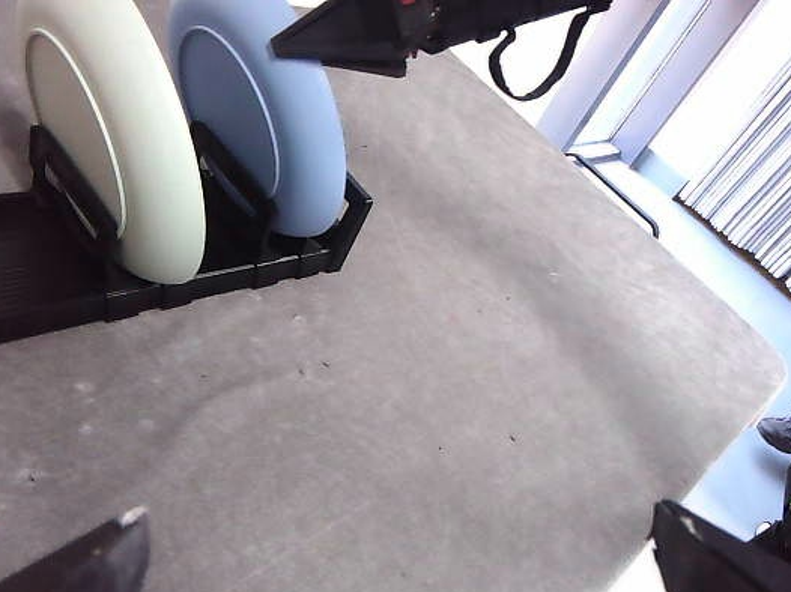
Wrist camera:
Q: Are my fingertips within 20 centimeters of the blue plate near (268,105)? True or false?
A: False
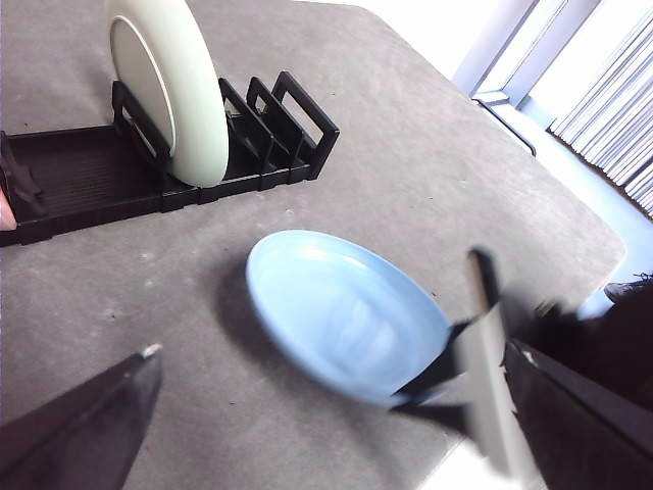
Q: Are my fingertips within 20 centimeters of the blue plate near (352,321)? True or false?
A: False
